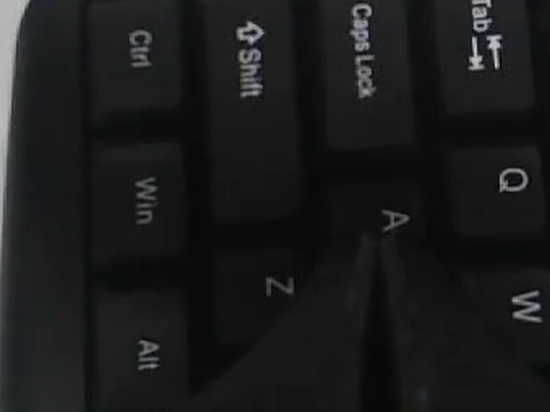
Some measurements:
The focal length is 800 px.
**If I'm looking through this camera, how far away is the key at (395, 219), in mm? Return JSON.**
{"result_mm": 126}

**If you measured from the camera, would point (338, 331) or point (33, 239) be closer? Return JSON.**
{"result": "point (338, 331)"}

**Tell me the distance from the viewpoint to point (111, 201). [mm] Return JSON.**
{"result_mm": 137}

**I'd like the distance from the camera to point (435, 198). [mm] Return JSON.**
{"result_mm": 126}

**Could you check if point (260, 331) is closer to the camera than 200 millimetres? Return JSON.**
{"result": true}

